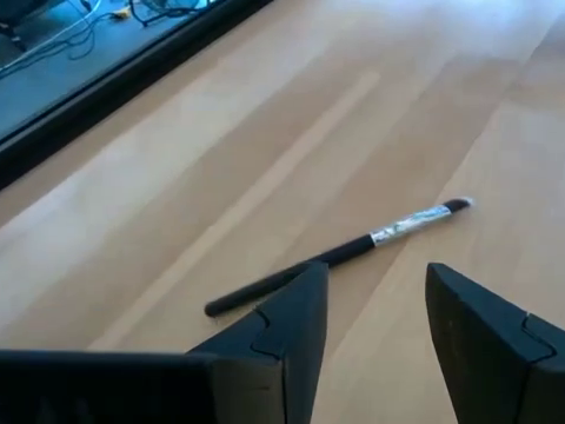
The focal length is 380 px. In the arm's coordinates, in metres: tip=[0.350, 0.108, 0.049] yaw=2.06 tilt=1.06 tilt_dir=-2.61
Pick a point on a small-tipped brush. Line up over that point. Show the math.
Small-tipped brush: at (354, 246)
Spot straight below the gripper: (372, 353)
Gap right in the picture ≈ -0.005 m
Gap up in the picture ≈ 0.049 m
Picture right, in the arm's axes = (cos(yaw), sin(yaw)) = (cos(2.06), sin(2.06)) = (-0.470, 0.883)
Picture up, in the arm's axes = (-sin(yaw), cos(yaw)) = (-0.883, -0.470)
Move = gap right × picture right + gap up × picture up = -0.005 × (-0.470, 0.883) + 0.049 × (-0.883, -0.470) = (-0.041, -0.027) m
New position = tip + move = (0.350, 0.108) + (-0.041, -0.027) = (0.309, 0.081) m
Distance to move = √((-0.041)² + (-0.027)²) = 0.049 m
Already lined up (within 0.02 m)? 0.049 ≥ 0.02, so no
